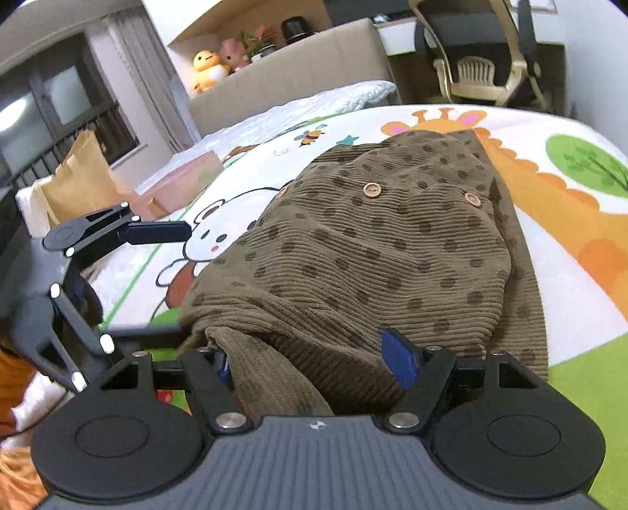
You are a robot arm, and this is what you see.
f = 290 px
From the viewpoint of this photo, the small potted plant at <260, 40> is 54 in away.
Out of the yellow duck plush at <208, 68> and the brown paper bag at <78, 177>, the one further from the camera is the yellow duck plush.
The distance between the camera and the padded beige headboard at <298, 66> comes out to 51 in.
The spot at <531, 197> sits 8 in from the camera.
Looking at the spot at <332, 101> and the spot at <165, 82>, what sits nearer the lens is the spot at <332, 101>.
